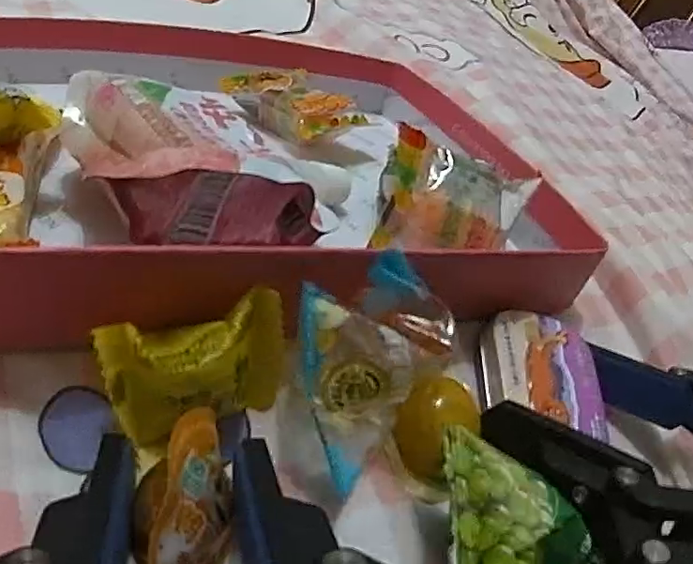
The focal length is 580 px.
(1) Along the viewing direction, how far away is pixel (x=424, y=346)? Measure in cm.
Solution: It's 14 centimetres away.
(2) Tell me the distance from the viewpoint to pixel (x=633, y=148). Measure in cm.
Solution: It's 51 centimetres away.
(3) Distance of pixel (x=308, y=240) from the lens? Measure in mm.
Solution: That's 173 millimetres.
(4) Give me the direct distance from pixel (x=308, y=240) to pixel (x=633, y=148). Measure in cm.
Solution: ~47 centimetres
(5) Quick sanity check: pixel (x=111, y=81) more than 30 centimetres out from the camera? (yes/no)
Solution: No
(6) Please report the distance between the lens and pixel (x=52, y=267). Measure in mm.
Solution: 104 millimetres or so.
